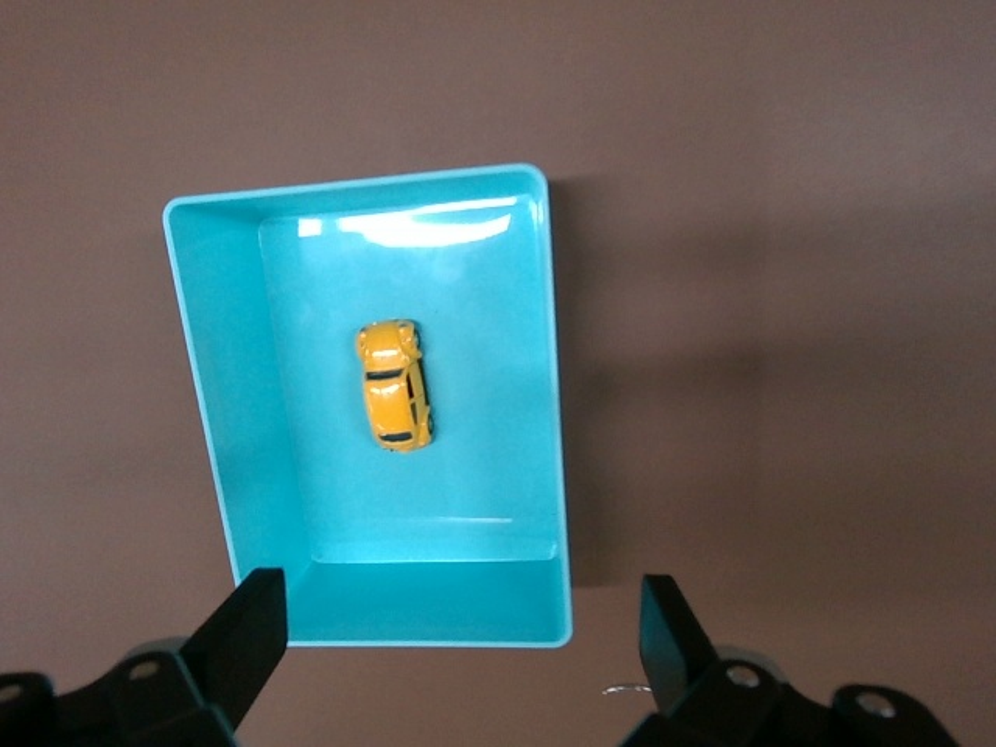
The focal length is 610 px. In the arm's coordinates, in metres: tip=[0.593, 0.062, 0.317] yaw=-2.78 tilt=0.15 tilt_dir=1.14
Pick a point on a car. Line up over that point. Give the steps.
Car: at (399, 416)
Going straight down, the gripper lands at: (535, 378)
Offset right in the picture ≈ -0.102 m
Offset up in the picture ≈ -0.023 m
Picture right, in the arm's axes = (cos(yaw), sin(yaw)) = (cos(-2.78), sin(-2.78)) = (-0.935, -0.354)
Picture up, in the arm's axes = (-sin(yaw), cos(yaw)) = (0.354, -0.935)
Move = offset right · picture right + offset up · picture up = -0.102 · (-0.935, -0.354) + (-0.023) · (0.354, -0.935) = (0.087, 0.058) m
Goal = tip + move = (0.593, 0.062) + (0.087, 0.058) = (0.680, 0.120) m
Length of the move = √(0.087² + 0.058²) = 0.105 m
Already lined up (within 0.02 m)? 0.105 ≥ 0.02, so no
